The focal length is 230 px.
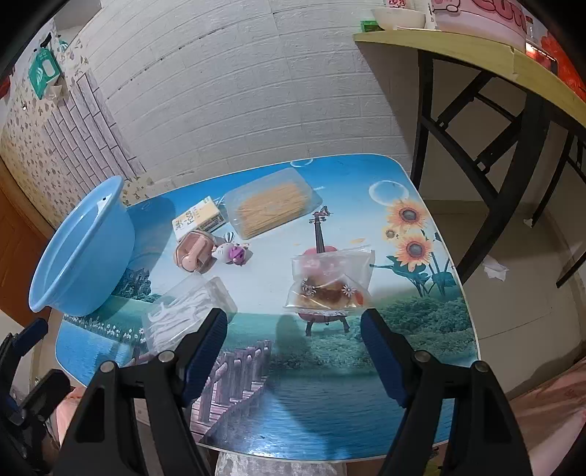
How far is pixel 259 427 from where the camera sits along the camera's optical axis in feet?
0.405

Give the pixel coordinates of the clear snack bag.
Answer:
[332,280]

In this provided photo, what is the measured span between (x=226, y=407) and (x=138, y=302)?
16.9 cm

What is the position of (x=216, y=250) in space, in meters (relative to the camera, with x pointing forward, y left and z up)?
(0.213, 0.077, 0.001)

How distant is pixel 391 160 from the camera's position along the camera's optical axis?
0.286 meters

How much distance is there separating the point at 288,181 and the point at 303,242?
0.297 ft

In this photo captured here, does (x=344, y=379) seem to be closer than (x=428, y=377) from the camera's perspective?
No

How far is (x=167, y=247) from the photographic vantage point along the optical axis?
0.264 metres

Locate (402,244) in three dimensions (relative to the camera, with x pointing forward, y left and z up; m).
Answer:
(0.197, -0.104, 0.007)

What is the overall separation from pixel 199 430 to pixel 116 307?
0.640ft

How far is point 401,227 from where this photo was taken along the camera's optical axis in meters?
0.209

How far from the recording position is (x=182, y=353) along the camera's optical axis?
7.4 centimetres

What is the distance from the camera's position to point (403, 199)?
23.4 centimetres

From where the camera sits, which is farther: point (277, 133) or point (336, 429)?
point (277, 133)

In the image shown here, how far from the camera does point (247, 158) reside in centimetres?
75.5

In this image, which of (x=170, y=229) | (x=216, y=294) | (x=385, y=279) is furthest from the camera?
(x=170, y=229)

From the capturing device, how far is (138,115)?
1.880ft

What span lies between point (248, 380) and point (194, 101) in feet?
2.562
